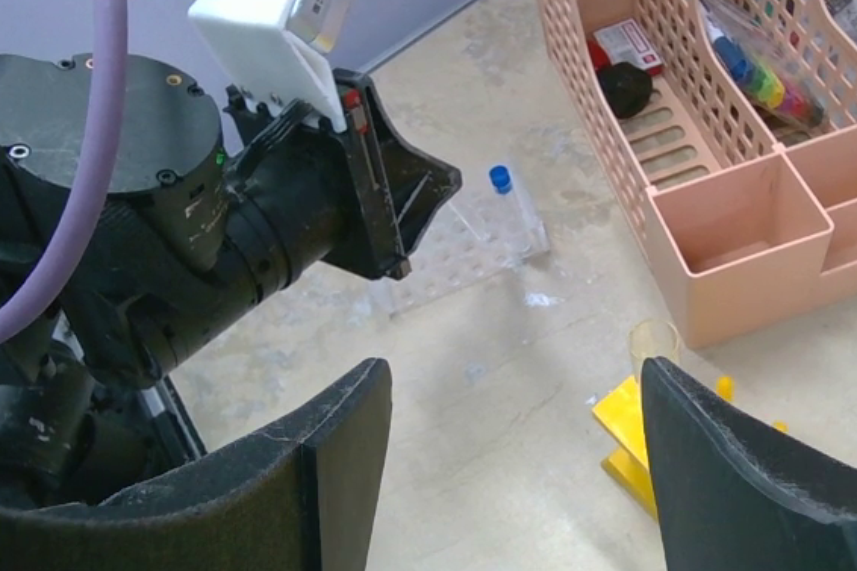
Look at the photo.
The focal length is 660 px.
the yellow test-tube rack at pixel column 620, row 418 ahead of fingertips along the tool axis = 7 cm
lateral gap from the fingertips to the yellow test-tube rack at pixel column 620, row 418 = 5 cm right
